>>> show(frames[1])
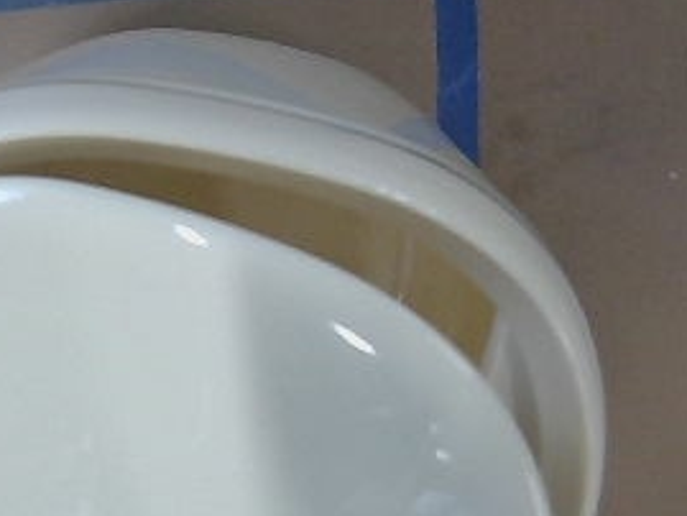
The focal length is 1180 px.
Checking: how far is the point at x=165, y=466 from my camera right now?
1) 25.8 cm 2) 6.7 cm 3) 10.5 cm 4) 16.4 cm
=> 4) 16.4 cm
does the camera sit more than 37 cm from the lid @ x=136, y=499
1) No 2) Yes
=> 1) No
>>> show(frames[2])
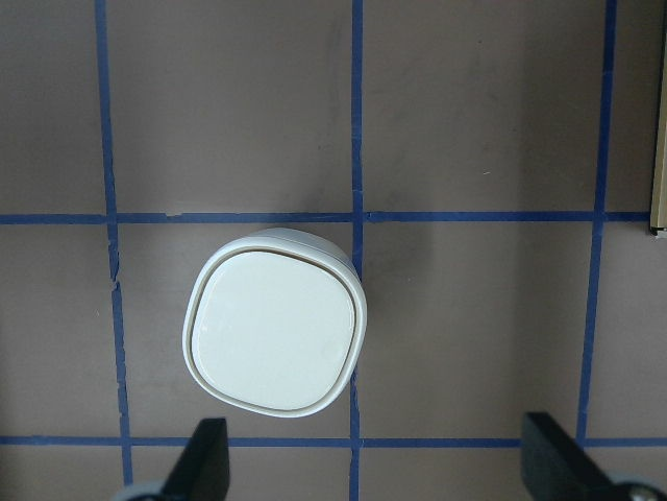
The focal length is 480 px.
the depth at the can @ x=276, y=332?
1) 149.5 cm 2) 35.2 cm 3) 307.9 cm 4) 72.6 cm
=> 2) 35.2 cm
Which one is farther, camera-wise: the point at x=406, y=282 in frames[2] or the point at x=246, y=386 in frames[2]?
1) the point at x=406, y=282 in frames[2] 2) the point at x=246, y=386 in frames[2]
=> 1) the point at x=406, y=282 in frames[2]
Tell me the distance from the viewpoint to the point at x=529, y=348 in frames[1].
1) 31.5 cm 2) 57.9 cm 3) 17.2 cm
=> 3) 17.2 cm
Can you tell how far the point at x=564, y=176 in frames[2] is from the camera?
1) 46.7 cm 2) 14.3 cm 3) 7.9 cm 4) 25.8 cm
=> 1) 46.7 cm
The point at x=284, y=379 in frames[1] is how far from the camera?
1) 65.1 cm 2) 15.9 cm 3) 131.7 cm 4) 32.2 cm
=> 2) 15.9 cm
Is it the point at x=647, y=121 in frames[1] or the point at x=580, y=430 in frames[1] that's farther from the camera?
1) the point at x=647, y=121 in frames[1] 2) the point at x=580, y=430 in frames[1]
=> 1) the point at x=647, y=121 in frames[1]
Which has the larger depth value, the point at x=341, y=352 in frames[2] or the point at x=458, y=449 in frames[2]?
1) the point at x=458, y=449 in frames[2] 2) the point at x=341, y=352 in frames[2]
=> 1) the point at x=458, y=449 in frames[2]
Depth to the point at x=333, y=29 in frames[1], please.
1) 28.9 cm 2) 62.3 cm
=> 1) 28.9 cm
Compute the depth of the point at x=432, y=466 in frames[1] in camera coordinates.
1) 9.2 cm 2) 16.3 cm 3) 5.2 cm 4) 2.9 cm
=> 2) 16.3 cm
